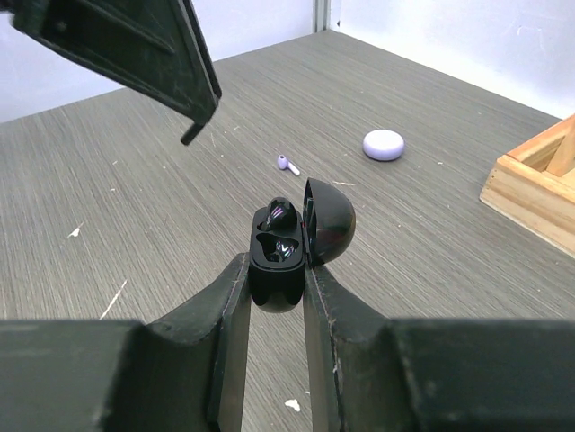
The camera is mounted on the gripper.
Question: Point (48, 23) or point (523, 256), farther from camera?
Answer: Point (523, 256)

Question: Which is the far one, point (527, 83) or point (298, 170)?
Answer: Point (527, 83)

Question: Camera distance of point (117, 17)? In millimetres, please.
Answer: 148 mm

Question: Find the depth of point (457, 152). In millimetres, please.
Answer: 434 mm

